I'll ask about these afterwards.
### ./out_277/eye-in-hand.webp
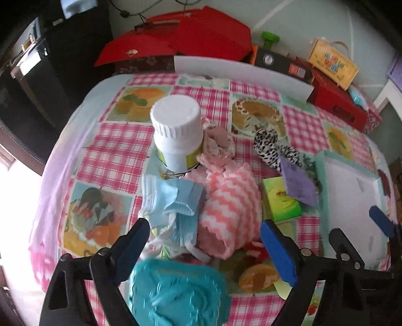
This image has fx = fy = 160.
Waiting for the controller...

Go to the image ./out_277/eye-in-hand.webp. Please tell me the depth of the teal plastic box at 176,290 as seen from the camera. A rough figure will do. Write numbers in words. Three inches
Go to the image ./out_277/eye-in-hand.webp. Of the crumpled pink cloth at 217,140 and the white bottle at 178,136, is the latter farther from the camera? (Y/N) N
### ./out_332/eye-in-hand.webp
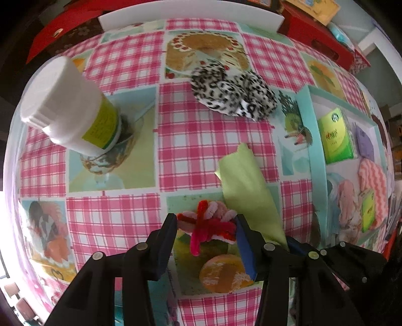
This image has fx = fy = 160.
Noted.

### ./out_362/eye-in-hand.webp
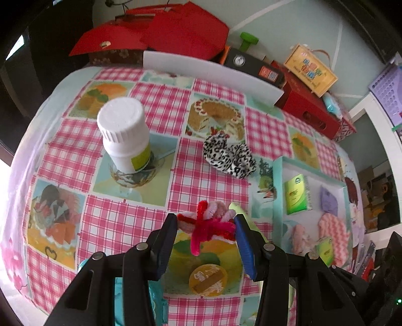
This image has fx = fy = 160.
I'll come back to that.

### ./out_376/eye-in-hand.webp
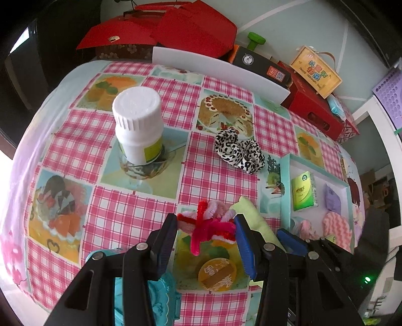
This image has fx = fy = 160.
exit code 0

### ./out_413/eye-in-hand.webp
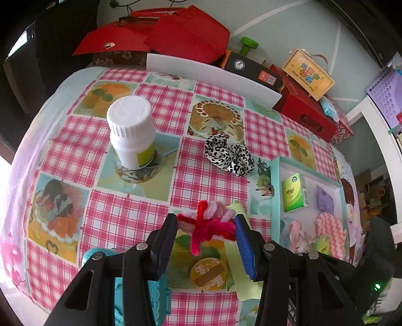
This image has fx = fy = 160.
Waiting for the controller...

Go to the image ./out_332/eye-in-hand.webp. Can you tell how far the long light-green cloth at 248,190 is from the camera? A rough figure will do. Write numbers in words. Five inches
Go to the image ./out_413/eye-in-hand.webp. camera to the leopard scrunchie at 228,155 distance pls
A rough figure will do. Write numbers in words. Nine inches
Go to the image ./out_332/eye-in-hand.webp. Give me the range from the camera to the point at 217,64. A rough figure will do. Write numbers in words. Four inches
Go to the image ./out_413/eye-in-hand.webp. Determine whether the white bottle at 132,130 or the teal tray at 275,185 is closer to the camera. The white bottle
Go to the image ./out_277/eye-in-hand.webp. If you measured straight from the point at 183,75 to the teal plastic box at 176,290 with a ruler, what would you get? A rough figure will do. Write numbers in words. Fifteen inches
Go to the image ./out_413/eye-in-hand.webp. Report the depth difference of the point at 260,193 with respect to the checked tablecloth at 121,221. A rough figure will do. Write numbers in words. Three inches
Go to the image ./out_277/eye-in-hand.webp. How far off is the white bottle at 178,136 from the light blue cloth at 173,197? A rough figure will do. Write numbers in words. Two inches
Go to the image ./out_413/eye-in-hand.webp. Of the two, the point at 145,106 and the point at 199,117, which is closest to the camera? The point at 145,106
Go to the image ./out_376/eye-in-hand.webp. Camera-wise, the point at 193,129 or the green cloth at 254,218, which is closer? The green cloth at 254,218
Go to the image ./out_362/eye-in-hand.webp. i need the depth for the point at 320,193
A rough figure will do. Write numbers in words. Eleven inches
